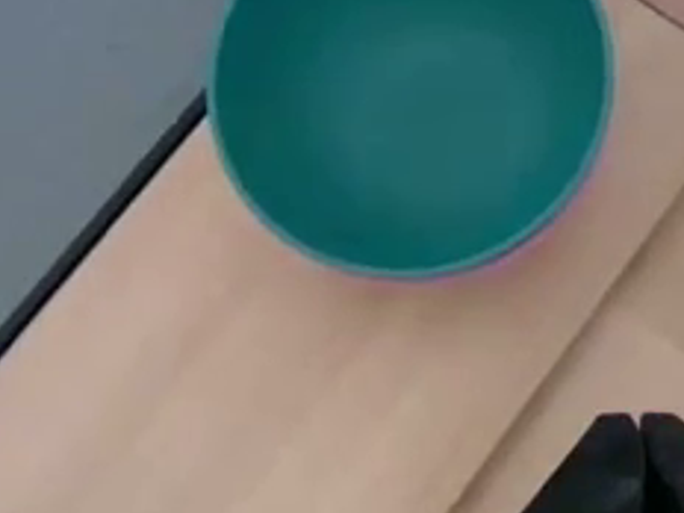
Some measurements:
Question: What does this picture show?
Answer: An empty teal bowl sits on a light wooden surface, with dark gripper tips at the lower right and a grey area at the upper left.

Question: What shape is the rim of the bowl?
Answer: Round, like a circle

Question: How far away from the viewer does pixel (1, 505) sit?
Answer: 43.8 centimeters.

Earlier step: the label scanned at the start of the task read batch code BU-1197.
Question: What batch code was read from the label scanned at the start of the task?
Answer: The batch code was BU-1197.

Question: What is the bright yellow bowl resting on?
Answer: The bowl is teal, not yellow, and it is resting on a light wooden surface.

